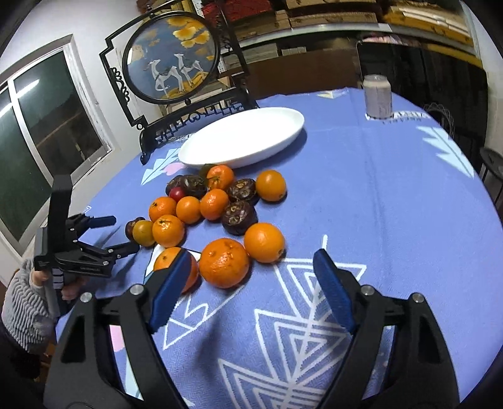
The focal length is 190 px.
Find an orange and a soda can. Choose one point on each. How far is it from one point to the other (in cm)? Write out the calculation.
Orange: at (224, 261), depth ≈ 14.9 cm
Soda can: at (376, 86), depth ≈ 27.7 cm
Gap in the image plane ≈ 38.9 cm
Depth gap = 27.7 − 14.9 = 12.8 cm
Total distance = √(gap in the image plane² + depth gap²) = √(38.9² + 12.8²) = 41.0 cm
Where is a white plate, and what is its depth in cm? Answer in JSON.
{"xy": [243, 138], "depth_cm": 39.0}
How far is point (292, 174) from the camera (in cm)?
26.0
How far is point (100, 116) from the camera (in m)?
1.011
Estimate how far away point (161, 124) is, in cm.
53.2
